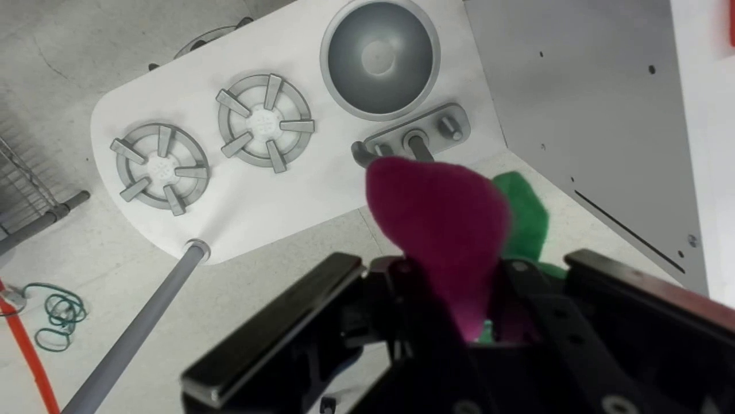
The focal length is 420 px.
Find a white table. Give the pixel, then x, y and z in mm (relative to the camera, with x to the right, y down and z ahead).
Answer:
(322, 184), at (-67, -34, 639)

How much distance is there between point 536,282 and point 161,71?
1.945 ft

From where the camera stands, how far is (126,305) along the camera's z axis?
1.251 meters

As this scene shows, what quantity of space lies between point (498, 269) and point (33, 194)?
1244 mm

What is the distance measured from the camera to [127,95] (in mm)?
579

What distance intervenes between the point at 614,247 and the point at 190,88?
1152 mm

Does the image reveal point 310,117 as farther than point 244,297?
No

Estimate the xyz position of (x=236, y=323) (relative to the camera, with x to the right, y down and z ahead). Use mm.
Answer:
(-397, 355, 1285)

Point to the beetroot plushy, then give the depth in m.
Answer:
(439, 213), 0.147 m

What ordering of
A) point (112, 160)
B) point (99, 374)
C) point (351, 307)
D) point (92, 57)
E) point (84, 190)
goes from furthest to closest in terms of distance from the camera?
point (84, 190) > point (92, 57) > point (112, 160) > point (99, 374) > point (351, 307)

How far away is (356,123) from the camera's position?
603 millimetres

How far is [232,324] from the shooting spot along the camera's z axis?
1.287 m

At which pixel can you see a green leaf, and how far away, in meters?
(521, 213), 0.161 meters

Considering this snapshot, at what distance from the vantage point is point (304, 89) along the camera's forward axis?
1.913 feet

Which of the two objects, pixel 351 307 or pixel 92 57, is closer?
pixel 351 307

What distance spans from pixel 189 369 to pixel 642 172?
30.4 centimetres

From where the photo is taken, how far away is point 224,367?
87 millimetres

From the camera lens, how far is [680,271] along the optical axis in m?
0.288

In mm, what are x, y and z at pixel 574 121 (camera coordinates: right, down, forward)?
(178, -74, 361)

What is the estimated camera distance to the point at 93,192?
1.108 m
